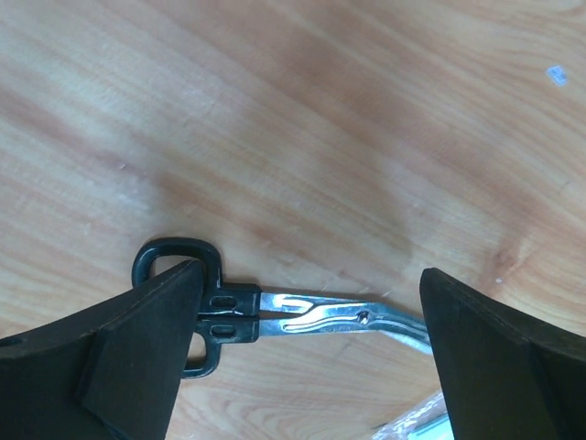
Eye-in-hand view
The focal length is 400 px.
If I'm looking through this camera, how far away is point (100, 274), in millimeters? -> 150
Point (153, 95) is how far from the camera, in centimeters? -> 13.0
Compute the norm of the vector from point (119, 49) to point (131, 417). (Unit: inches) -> 4.1
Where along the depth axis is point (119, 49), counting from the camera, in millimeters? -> 124
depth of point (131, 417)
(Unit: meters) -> 0.095
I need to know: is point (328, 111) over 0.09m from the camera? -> yes
